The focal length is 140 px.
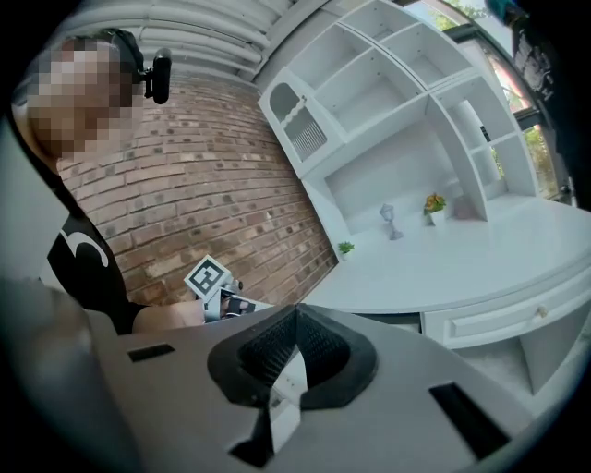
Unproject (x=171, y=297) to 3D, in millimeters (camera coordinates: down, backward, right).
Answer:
(190, -328, -390)

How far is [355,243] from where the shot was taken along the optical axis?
850 mm

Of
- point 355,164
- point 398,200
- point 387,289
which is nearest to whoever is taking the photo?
point 387,289

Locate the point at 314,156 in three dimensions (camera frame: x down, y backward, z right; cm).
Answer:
(-39.1, -62.7, 8.7)

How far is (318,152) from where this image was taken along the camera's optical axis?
0.609 meters

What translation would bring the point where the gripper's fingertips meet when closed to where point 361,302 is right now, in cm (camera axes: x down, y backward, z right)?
(13.2, -24.2, 18.8)

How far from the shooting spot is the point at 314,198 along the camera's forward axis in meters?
0.745

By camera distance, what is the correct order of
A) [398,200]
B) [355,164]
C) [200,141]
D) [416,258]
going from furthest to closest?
[355,164]
[398,200]
[200,141]
[416,258]

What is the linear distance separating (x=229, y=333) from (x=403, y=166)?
96.3 centimetres

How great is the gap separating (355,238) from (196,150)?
1.004m

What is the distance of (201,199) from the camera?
481mm

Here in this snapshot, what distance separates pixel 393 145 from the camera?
0.617 m

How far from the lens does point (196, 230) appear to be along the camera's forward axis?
44.1 centimetres

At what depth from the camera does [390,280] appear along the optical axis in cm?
37.2

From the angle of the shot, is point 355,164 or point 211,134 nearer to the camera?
point 211,134

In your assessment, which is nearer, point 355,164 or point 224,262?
point 224,262

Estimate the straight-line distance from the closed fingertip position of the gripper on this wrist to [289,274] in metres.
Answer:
0.570

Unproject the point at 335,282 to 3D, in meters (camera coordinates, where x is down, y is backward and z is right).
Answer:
(0.190, -0.549, 0.161)

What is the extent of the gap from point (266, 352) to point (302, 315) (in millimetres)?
35

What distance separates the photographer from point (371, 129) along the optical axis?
45.4cm

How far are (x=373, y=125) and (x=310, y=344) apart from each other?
68.6cm

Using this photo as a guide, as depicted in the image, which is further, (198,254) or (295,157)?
(295,157)

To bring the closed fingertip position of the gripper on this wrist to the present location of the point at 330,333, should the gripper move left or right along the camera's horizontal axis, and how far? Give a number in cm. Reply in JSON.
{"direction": "right", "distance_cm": 2.6}

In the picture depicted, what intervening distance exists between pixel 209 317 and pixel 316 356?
0.186 metres

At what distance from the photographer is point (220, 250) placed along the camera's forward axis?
18.98 inches

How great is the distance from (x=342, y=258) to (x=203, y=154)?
86.4 cm

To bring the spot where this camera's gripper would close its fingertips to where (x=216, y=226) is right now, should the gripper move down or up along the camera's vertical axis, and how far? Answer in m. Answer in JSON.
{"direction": "up", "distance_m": 0.090}
